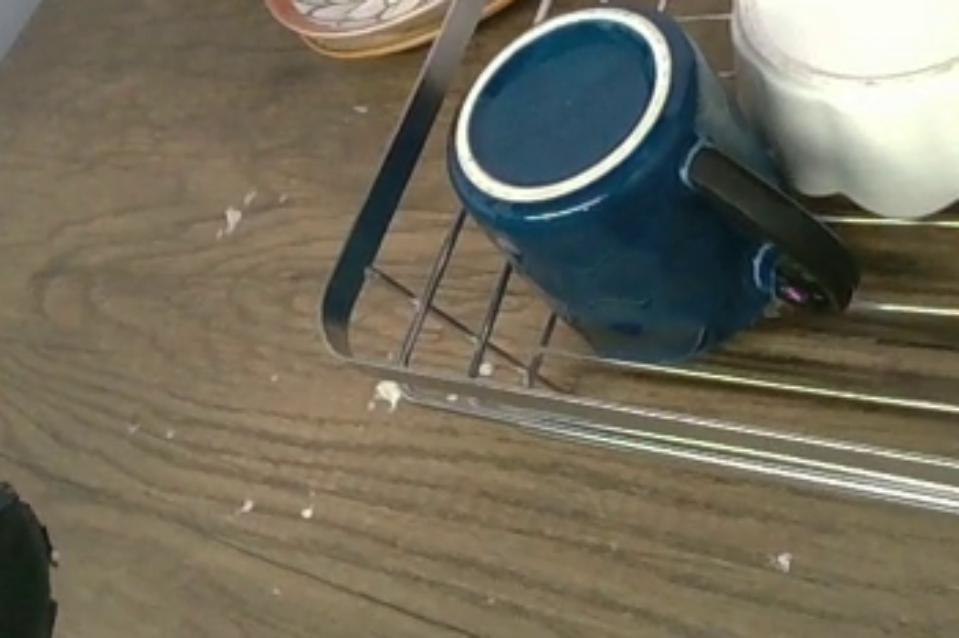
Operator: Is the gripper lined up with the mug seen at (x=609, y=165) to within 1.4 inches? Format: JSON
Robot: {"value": false}
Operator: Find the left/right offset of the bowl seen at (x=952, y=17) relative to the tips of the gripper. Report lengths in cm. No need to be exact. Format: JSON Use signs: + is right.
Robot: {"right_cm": 12}
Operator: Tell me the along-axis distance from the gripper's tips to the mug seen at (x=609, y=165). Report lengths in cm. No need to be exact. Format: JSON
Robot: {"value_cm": 19}
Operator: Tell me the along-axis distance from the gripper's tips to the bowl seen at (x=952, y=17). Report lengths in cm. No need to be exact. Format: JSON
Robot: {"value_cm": 23}
